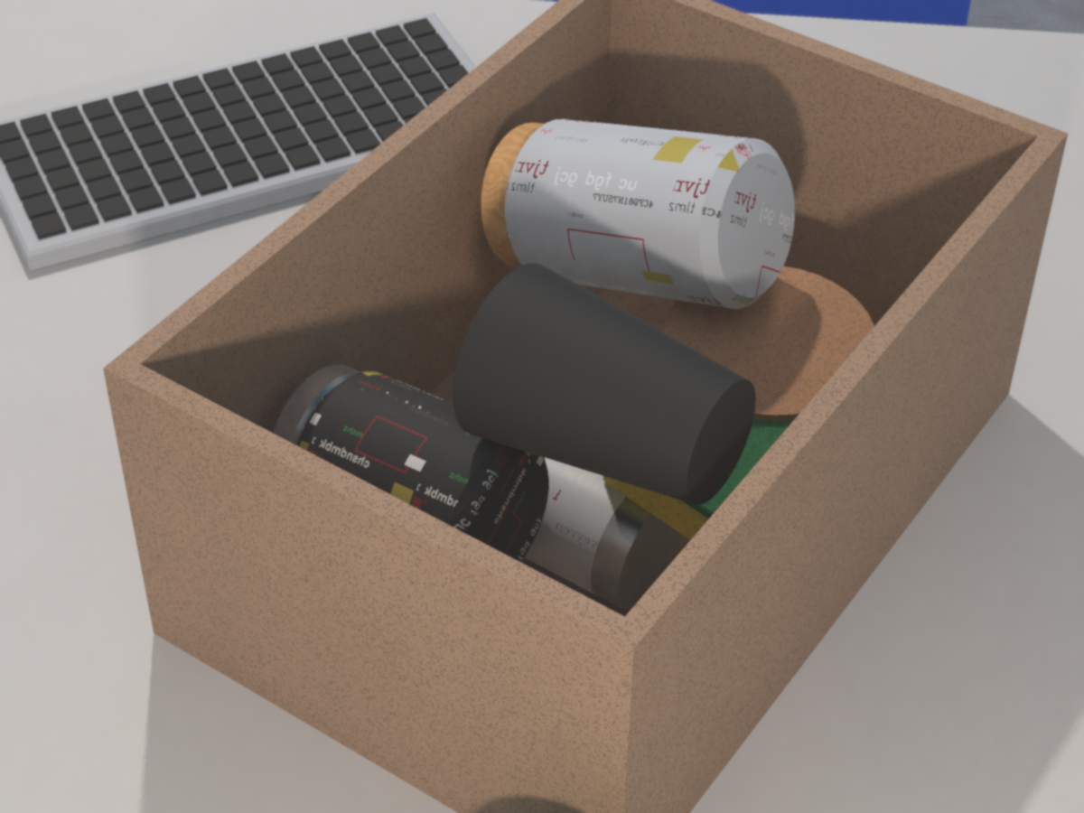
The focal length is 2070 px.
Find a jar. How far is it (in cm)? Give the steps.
Pixel: (641, 210)
Edges: (481, 197), (792, 228)
Size in the image = sqrt((792 - 481)**2 + (228 - 197)**2) = 313 px
Physical size ~ 15.1 cm
Depth = focal length * physical size / size in the image = 2070 * 15.1 / 313 = 99.9 cm
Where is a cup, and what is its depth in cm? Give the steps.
Pixel: (599, 389)
Edges: (466, 336), (750, 430)
Size in the image = sqrt((750 - 466)**2 + (430 - 336)**2) = 299 px
Physical size ~ 12.5 cm
Depth = focal length * physical size / size in the image = 2070 * 12.5 / 299 = 86.5 cm
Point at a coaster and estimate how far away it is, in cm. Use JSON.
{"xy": [778, 338], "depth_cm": 97.3}
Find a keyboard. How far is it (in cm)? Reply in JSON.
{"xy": [215, 139], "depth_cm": 122.1}
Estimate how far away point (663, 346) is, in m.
0.849
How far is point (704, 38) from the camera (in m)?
1.058
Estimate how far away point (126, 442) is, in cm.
87.9
